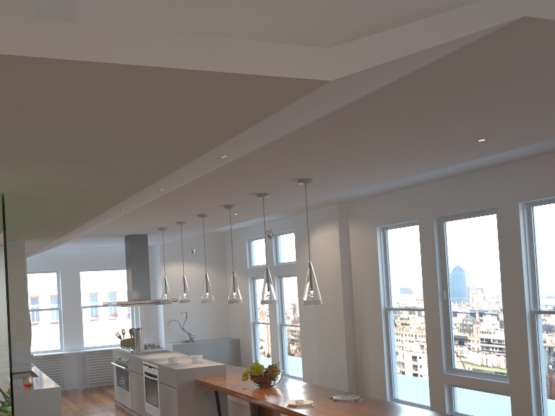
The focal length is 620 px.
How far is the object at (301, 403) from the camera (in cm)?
518.8
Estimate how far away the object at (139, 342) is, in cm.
869.2
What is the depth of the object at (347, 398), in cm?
529.6
